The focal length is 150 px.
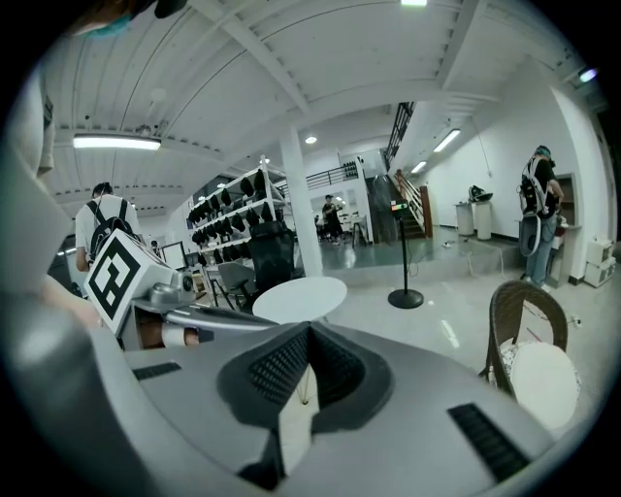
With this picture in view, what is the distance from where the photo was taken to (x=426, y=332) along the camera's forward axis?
0.989m

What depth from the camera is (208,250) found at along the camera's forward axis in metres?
2.205

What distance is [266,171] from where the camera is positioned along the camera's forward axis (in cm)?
163.3

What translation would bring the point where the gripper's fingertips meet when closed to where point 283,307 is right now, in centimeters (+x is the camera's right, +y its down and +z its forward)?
(-12.6, 22.1, 53.1)

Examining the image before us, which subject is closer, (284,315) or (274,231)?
(284,315)

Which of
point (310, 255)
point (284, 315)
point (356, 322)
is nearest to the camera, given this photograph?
point (284, 315)

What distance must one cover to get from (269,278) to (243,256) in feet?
2.406

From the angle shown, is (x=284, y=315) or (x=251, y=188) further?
(x=251, y=188)

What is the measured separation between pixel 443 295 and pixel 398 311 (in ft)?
2.199

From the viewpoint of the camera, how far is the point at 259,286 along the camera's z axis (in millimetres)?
1417

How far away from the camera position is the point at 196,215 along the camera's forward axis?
7.055ft

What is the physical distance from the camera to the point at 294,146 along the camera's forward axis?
214.1cm

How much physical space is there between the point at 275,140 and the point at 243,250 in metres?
1.954

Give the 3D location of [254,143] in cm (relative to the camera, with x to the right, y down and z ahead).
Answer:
(-105.9, -190.2, 223.7)

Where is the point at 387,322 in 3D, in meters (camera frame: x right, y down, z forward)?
(0.741, 0.747, 1.270)

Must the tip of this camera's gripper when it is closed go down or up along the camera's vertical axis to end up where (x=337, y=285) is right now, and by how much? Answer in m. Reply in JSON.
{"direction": "down", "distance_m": 0.154}

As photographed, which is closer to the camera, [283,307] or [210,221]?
[283,307]

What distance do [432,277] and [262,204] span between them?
2.547 m

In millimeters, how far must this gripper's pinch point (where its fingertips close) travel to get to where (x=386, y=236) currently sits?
1636

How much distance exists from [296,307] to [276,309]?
0.096 m

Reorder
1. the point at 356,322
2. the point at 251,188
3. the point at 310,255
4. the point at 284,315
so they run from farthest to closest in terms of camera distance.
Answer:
the point at 310,255
the point at 251,188
the point at 356,322
the point at 284,315

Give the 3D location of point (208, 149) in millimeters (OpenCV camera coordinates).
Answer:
(-1854, -1747, 1977)

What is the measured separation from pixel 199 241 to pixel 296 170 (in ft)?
6.889

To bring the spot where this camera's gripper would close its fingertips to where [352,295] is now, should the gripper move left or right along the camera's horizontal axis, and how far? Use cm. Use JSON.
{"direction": "right", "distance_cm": 56.8}

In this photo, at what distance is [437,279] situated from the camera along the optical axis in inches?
69.39

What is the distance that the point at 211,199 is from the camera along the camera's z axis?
1.961 m

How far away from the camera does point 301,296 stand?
716 millimetres
